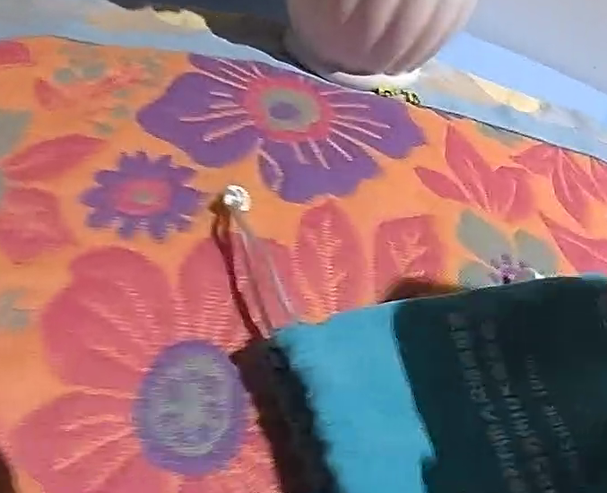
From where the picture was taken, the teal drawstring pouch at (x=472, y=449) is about 0.122 m away.
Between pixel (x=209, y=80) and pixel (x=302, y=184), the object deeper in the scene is pixel (x=209, y=80).
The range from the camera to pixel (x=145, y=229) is 0.169 m.
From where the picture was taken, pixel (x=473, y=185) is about 0.229 m away.
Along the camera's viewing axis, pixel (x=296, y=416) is 0.132 m out.
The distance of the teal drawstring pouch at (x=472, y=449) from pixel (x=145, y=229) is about 0.116 m.
